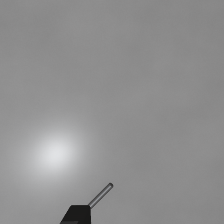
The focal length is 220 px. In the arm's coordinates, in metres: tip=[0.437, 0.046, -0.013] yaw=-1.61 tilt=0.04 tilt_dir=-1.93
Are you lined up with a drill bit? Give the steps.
Drill bit: at (101, 195)
Where the gripper would land: (154, 171)
Offset right in the image ≈ -0.038 m
Offset up in the image ≈ -0.016 m
Image right, in the arm's axes = (cos(yaw), sin(yaw)) = (cos(-1.61), sin(-1.61)) = (-0.039, -0.999)
Image up, in the arm's axes = (-sin(yaw), cos(yaw)) = (0.999, -0.039)
Move = offset right × image right + offset up × image up = -0.038 × (-0.039, -0.999) + (-0.016) × (0.999, -0.039) = (-0.015, 0.039) m
Target = tip + move = (0.437, 0.046) + (-0.015, 0.039) = (0.422, 0.085) m
Length of the move = √((-0.015)² + 0.039²) = 0.042 m
Lined up (within 0.02 m)? 0.042 ≥ 0.02, so no
